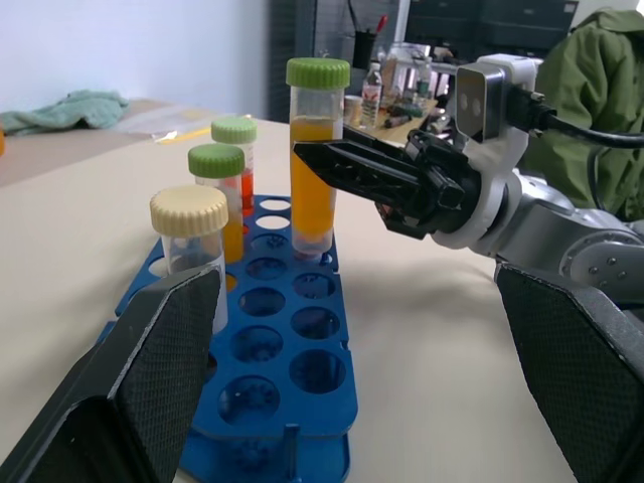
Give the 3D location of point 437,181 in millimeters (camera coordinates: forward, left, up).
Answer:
(226, -64, 35)

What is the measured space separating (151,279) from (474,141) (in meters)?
0.22

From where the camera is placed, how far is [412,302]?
0.31 meters

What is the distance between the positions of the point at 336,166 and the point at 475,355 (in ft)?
0.51

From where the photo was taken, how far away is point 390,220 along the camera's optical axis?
0.826 ft

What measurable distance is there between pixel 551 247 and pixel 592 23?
3.414 ft

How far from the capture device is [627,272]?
10.10 inches

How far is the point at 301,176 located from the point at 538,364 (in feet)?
0.59

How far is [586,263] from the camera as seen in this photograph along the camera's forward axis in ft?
0.84

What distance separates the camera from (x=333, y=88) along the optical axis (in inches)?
8.41

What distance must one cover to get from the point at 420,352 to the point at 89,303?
0.23 meters

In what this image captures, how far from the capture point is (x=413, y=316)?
0.29 meters

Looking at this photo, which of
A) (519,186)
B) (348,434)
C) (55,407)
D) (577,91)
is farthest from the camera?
(577,91)

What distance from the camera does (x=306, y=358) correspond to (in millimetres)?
201

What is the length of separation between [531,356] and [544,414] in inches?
0.45

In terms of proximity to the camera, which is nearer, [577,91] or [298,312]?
[298,312]

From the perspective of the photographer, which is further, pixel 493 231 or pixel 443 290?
pixel 443 290

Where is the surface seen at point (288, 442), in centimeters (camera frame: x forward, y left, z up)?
(16.5, 1.5, -8.4)

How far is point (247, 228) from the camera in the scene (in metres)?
0.32

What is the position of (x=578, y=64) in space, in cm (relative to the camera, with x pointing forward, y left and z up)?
(96.5, -62.3, 43.6)

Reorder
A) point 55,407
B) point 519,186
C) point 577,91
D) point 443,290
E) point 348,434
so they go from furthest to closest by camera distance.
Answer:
point 577,91 > point 443,290 > point 519,186 > point 348,434 > point 55,407

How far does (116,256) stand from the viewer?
33.6 cm

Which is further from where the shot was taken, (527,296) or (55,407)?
(527,296)
